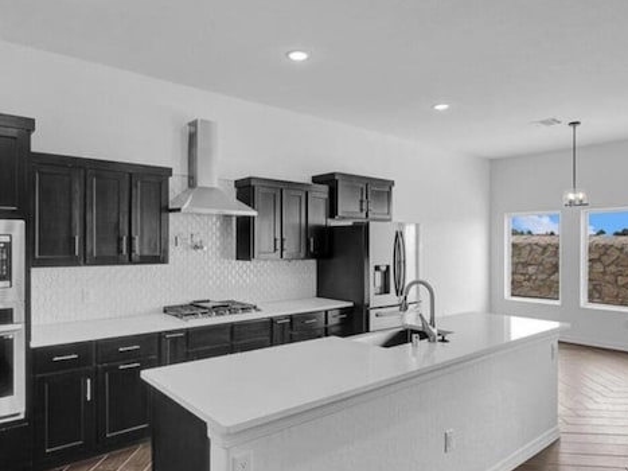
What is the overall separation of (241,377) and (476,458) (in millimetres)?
1659

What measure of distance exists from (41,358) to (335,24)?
2.91m

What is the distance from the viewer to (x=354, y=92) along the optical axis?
4595 millimetres

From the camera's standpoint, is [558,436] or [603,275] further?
[603,275]

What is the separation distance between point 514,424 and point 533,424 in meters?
0.32

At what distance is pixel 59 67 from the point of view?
3651 millimetres

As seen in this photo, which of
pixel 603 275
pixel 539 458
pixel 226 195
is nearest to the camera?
pixel 539 458

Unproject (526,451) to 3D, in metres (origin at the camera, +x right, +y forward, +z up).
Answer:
(1.49, 3.26, -1.52)

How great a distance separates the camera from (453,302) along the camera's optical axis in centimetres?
742

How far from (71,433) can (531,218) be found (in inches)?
287

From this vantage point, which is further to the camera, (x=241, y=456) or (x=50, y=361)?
(x=50, y=361)

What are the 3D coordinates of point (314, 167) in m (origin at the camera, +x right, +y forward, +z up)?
(0.00, 5.51, 0.79)

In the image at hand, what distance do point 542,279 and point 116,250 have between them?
21.9 feet

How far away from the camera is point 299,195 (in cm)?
488

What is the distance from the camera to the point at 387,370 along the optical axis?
220cm

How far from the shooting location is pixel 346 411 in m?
2.01

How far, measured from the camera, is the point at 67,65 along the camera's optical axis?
3.69 metres

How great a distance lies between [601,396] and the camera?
15.4 ft

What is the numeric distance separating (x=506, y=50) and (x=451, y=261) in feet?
14.0

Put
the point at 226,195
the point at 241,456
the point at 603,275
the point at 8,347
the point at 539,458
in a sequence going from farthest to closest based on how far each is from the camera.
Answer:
the point at 603,275 > the point at 226,195 > the point at 539,458 > the point at 8,347 > the point at 241,456

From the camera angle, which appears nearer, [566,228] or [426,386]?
[426,386]

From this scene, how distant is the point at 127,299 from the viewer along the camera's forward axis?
393 cm

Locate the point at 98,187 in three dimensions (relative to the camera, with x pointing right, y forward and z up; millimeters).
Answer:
(-1629, 3506, 358)
